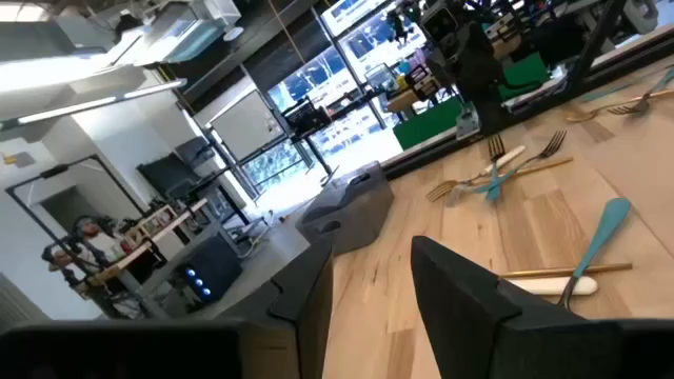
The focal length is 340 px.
Input: Which is nearer in depth, point (x=173, y=294) or point (x=178, y=107)?
Output: point (x=173, y=294)
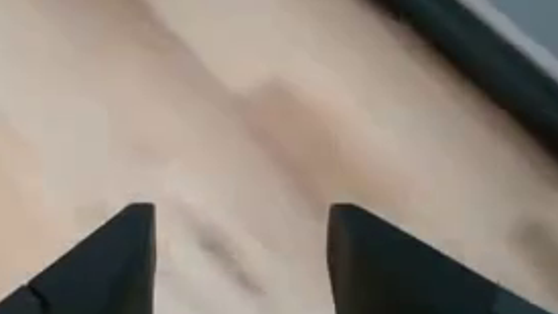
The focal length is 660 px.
Input: Which is nearer in depth, point (x=136, y=215) or point (x=504, y=67)?
Output: point (x=136, y=215)
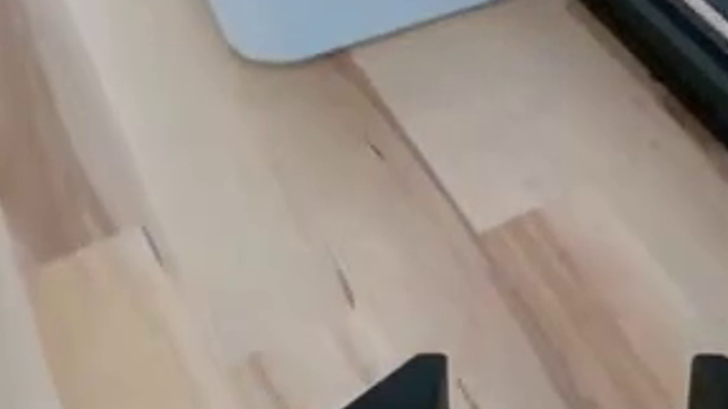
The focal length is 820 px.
Input: Which is nearer in depth, point (x=468, y=52) or point (x=625, y=166)?
Output: point (x=625, y=166)
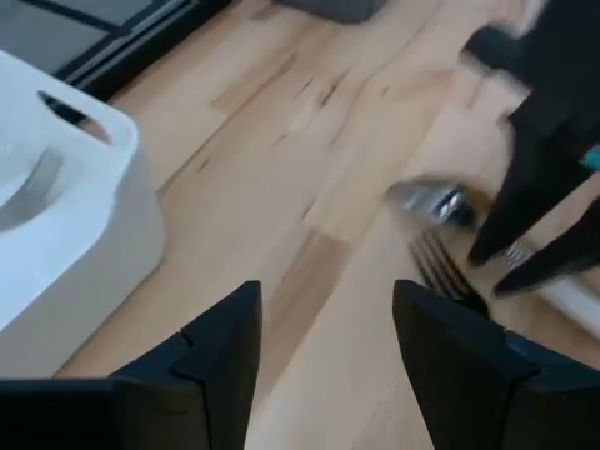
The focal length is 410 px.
Input: Which is nearer in depth, point (x=385, y=249) or point (x=291, y=151)?
Output: point (x=385, y=249)
